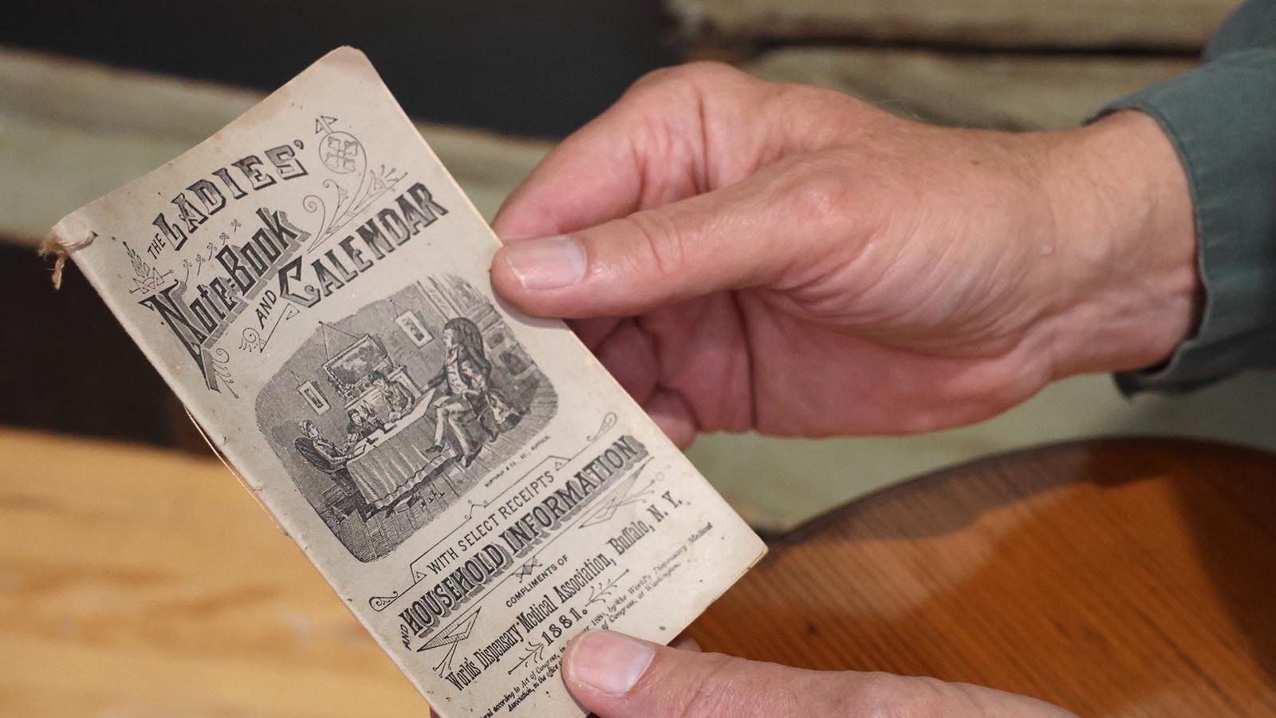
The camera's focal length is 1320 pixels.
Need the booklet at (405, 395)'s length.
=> 14.0cm
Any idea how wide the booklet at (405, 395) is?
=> 6.4cm
